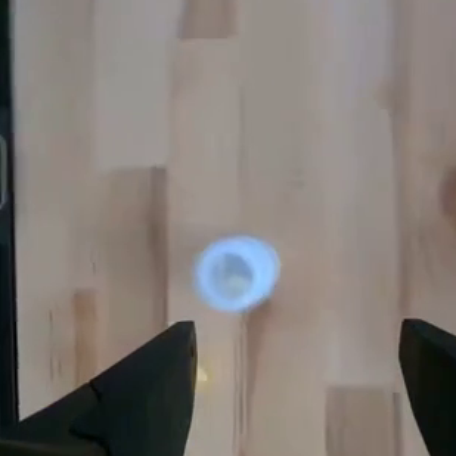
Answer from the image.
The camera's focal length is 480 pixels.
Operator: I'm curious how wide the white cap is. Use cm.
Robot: About 4.6 cm.
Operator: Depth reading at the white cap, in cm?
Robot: About 26.3 cm.
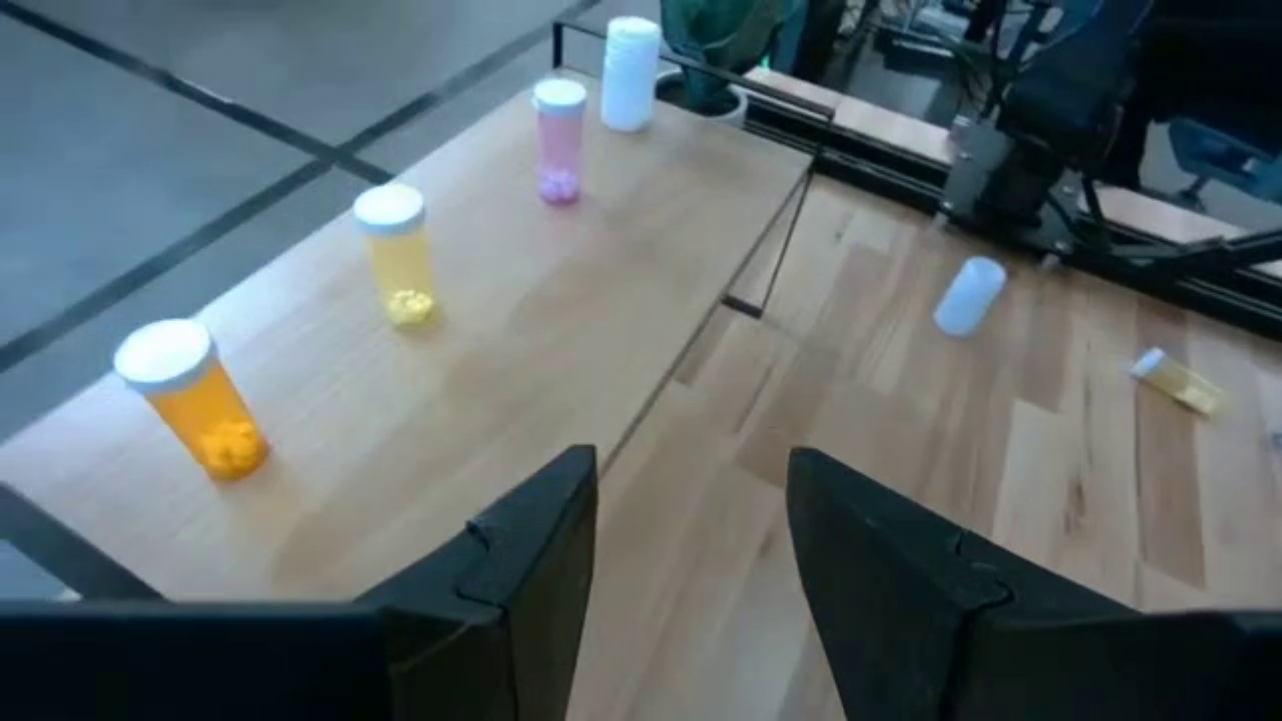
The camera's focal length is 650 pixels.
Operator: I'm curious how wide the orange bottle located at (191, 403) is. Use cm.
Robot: About 2.5 cm.
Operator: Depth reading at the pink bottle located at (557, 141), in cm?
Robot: About 33.9 cm.
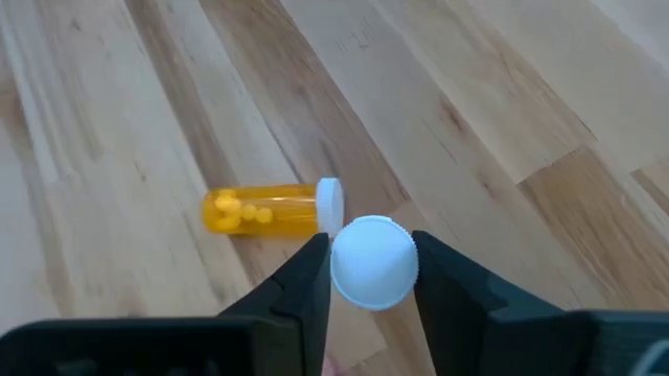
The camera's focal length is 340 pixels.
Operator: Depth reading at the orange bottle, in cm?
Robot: About 15.8 cm.
